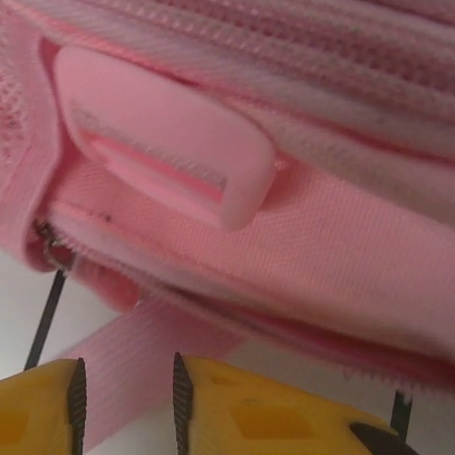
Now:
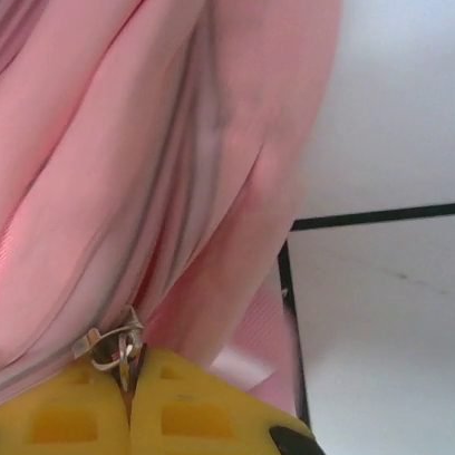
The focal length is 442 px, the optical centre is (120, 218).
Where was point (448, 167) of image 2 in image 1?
out of view
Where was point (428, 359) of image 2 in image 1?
out of view
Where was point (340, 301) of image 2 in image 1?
out of view
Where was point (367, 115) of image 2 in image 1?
out of view
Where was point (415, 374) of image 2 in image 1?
out of view
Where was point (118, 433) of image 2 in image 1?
on the gripper
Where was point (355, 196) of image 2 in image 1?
out of view
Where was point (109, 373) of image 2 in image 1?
on the gripper
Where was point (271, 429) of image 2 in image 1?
on the gripper
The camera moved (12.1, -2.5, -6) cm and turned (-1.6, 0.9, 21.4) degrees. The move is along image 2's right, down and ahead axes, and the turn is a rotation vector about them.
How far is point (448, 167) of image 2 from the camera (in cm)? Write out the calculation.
Same point in image 1: out of view, so can't triangulate
Estimated depth: about 13.8 cm
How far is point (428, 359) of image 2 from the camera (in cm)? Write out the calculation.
Same point in image 1: out of view, so can't triangulate
Estimated depth: about 13.2 cm
